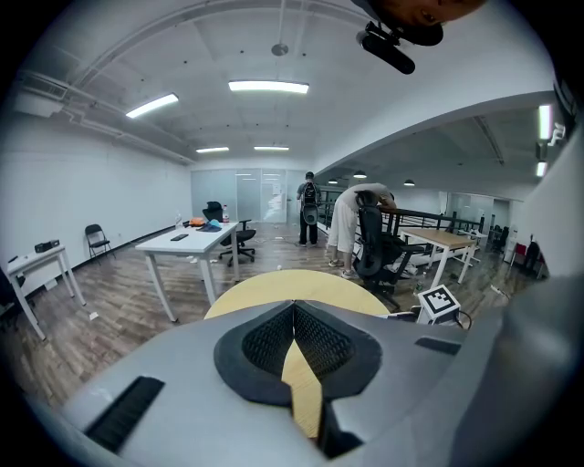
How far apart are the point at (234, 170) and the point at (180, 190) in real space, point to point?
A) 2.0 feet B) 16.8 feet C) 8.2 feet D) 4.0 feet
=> C
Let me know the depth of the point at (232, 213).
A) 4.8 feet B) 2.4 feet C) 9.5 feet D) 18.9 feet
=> D
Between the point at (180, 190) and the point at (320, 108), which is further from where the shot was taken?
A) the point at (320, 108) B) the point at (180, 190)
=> B
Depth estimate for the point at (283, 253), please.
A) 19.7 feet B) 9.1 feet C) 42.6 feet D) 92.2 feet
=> B
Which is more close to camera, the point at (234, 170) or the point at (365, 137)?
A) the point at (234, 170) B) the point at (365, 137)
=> B
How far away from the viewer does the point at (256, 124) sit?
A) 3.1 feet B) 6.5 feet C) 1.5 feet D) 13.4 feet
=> D
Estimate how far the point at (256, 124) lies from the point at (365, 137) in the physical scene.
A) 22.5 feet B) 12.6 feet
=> B
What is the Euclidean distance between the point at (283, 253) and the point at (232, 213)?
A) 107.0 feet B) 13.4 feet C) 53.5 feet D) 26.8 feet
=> B
